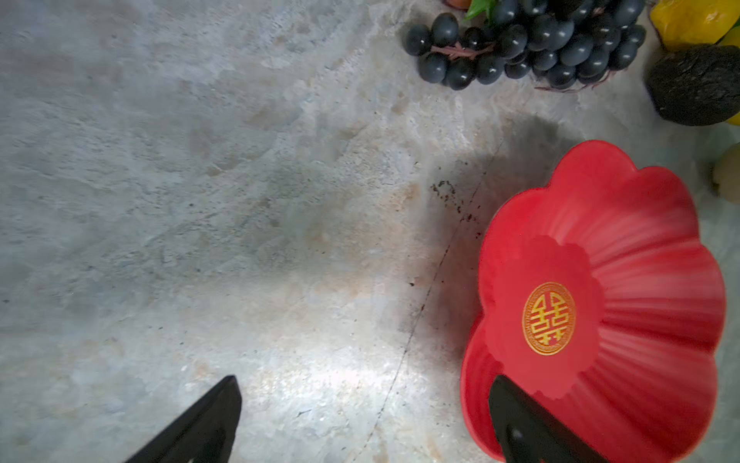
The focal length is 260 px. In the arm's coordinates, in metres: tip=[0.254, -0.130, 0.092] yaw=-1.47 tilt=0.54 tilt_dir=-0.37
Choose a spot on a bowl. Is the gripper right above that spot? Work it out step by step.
Bowl: pixel (641, 248)
Where the gripper would land: (327, 318)
Gap right in the picture ≈ 0.270 m
Gap up in the picture ≈ 0.045 m
Picture right, in the arm's axes = (cos(yaw), sin(yaw)) = (cos(-1.47), sin(-1.47)) = (0.101, -0.995)
Picture up, in the arm's axes = (-sin(yaw), cos(yaw)) = (0.995, 0.101)
Move = gap right × picture right + gap up × picture up = 0.270 × (0.101, -0.995) + 0.045 × (0.995, 0.101) = (0.072, -0.264) m
Target = tip + move = (0.254, -0.130) + (0.072, -0.264) = (0.326, -0.394) m
Length of the move = √(0.072² + (-0.264)²) = 0.274 m
Lined up (within 0.02 m)? 0.274 ≥ 0.02, so no
